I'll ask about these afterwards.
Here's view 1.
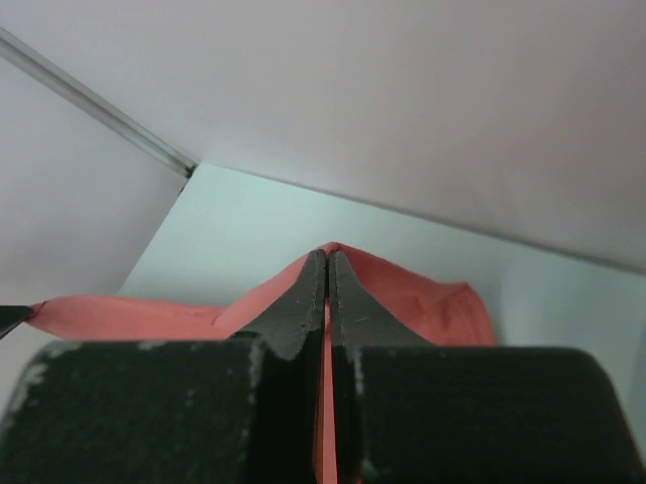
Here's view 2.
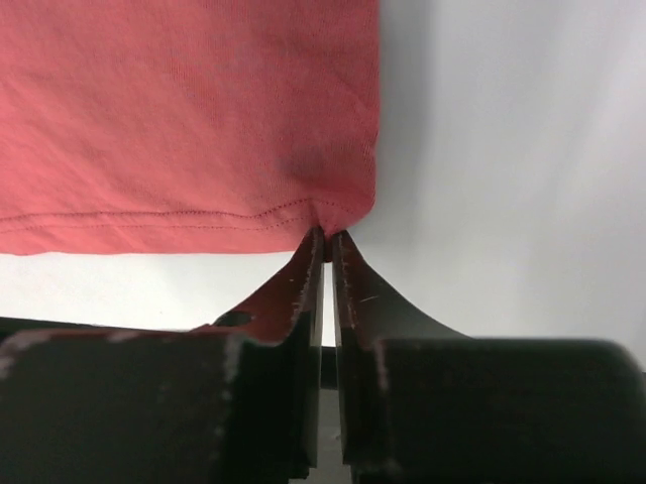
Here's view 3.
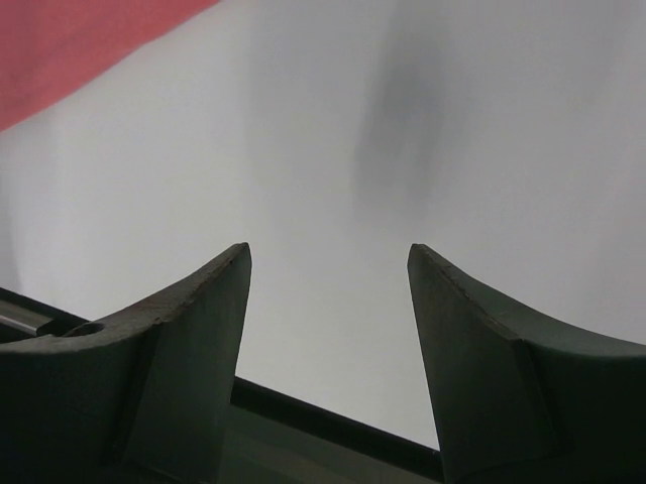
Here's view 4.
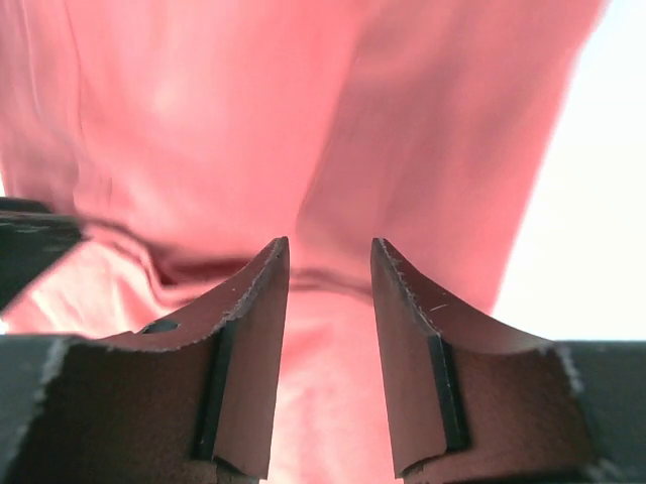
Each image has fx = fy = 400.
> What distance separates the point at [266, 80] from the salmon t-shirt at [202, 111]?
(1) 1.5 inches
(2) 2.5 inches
1
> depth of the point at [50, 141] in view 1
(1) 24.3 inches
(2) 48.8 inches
1
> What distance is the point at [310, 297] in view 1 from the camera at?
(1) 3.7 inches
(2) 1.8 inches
1
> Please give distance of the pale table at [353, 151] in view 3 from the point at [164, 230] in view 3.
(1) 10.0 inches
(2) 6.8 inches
2
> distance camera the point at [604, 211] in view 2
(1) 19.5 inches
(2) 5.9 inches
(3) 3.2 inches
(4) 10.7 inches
2
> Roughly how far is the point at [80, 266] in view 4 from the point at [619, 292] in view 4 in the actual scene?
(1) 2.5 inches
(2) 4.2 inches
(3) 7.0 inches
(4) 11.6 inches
4
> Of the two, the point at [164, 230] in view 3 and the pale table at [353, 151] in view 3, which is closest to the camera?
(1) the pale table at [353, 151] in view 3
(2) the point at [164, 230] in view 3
1
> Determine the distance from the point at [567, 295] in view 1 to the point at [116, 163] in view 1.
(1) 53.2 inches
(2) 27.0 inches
2
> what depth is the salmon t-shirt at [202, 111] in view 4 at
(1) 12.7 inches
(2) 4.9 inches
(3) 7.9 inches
3
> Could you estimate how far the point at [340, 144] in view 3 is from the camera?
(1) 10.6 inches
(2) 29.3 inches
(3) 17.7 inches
1
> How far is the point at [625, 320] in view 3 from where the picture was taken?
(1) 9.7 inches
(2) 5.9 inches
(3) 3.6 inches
1
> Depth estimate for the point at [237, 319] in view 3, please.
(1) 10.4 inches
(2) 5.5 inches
2
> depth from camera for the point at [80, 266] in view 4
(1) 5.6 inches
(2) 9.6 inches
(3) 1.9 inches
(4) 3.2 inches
2
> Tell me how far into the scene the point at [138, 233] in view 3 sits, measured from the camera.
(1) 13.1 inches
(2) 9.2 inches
1
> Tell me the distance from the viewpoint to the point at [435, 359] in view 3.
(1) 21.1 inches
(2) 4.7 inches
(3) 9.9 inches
2
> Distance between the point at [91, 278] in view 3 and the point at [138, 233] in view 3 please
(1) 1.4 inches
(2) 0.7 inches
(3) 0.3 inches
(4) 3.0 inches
4
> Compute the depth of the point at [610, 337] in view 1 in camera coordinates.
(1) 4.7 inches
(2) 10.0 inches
2
